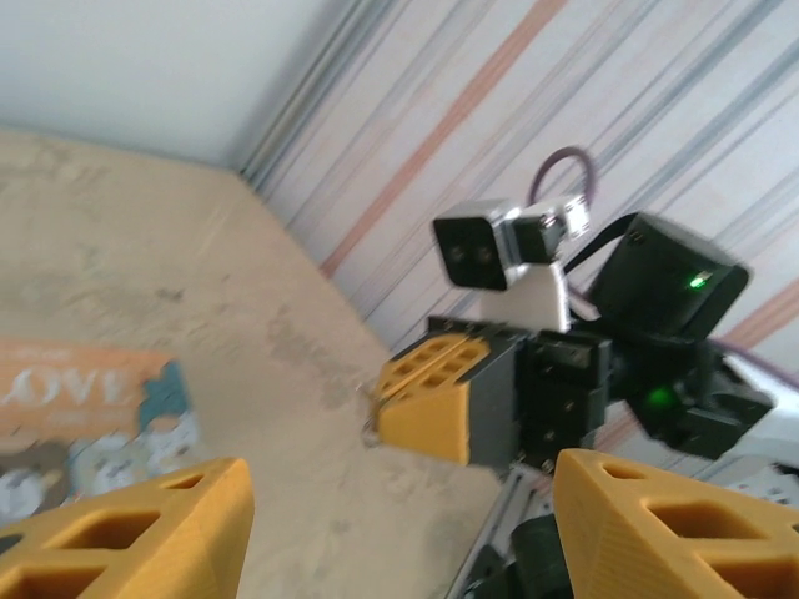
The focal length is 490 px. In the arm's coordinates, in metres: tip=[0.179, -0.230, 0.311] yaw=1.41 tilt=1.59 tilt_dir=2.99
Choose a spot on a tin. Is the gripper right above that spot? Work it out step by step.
Tin: pixel (75, 399)
Where the gripper would land: below the picture
Error right in the picture ≈ -0.091 m
Error up in the picture ≈ 0.179 m
Picture right, in the arm's axes = (cos(yaw), sin(yaw)) = (cos(1.41), sin(1.41)) = (0.160, 0.987)
Picture up, in the arm's axes = (-sin(yaw), cos(yaw)) = (-0.987, 0.160)
Move = error right × picture right + error up × picture up = -0.091 × (0.160, 0.987) + 0.179 × (-0.987, 0.160) = (-0.191, -0.061) m
Target = tip + move = (0.179, -0.230) + (-0.191, -0.061) = (-0.012, -0.291) m
Distance to move = √((-0.191)² + (-0.061)²) = 0.201 m
Lined up (within 0.02 m)? 0.201 ≥ 0.02, so no
